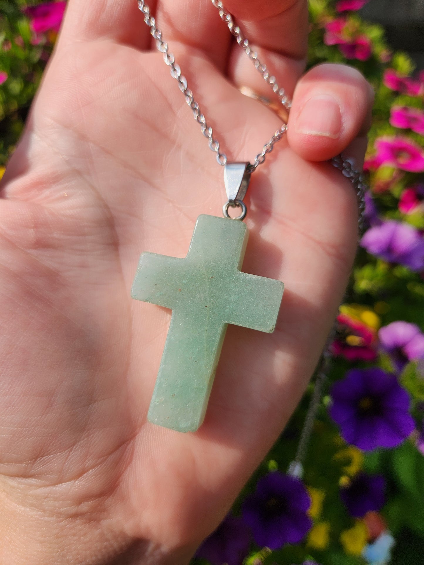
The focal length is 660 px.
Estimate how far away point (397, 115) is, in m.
0.503
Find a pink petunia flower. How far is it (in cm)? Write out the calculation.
Pixel: (354, 340)
Endpoints: (337, 316), (372, 360)
Apparent size = sqrt((372 - 337)^2 + (360 - 316)^2) = 56 px
True size: about 3.6 cm
Distance = focal length * true size / apparent size = 660 * 3.6 / 56 = 42.4 cm
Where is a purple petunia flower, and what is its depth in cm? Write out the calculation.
Pixel: (371, 409)
Endpoints: (343, 378), (400, 443)
Apparent size = sqrt((400 - 343)^2 + (443 - 378)^2) = 86 px
True size: about 4.9 cm
Distance = focal length * true size / apparent size = 660 * 4.9 / 86 = 37.6 cm
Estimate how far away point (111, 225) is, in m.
0.348
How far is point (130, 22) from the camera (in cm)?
37.5
